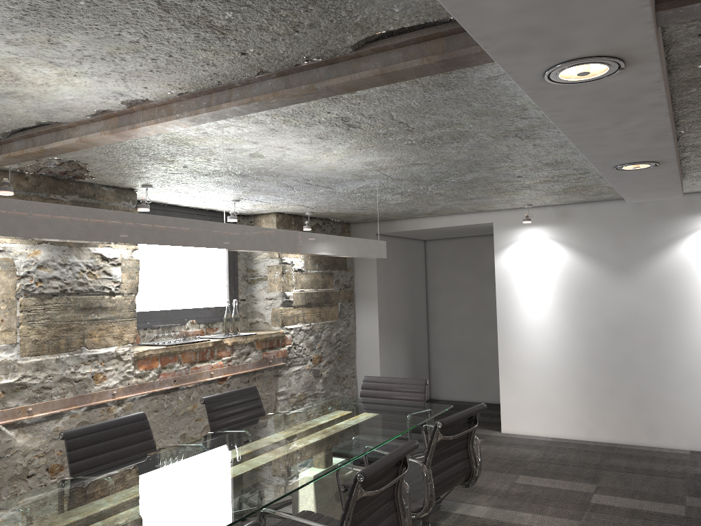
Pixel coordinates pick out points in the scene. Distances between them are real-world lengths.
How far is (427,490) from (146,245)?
5.27ft

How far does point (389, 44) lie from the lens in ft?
5.76

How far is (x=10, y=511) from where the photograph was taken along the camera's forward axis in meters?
2.10

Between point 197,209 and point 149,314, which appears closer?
point 149,314

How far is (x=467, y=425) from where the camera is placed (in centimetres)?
307

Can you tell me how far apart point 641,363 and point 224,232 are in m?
4.17

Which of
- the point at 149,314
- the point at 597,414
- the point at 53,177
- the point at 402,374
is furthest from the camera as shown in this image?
the point at 402,374

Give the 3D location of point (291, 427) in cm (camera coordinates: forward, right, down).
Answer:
(324, -32, 88)

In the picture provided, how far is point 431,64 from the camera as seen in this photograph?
5.55ft

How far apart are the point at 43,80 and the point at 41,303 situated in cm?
189

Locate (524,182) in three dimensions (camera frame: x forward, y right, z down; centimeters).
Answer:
(429, 123, -57)

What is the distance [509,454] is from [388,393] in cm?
171

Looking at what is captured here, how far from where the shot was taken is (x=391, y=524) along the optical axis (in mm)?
2361

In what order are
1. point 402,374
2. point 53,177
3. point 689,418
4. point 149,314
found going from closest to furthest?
point 53,177 < point 149,314 < point 689,418 < point 402,374

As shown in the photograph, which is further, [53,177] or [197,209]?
[197,209]

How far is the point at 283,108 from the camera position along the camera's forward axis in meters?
2.36

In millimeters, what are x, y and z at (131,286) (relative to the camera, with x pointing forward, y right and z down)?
(4036, -1454, 157)

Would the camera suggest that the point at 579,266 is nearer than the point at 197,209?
No

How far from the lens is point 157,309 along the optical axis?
474cm

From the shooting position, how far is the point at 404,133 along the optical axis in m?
2.80

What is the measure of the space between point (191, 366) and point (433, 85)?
3.09 meters

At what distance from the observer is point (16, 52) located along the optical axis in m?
1.74

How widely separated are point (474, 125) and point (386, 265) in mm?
4108
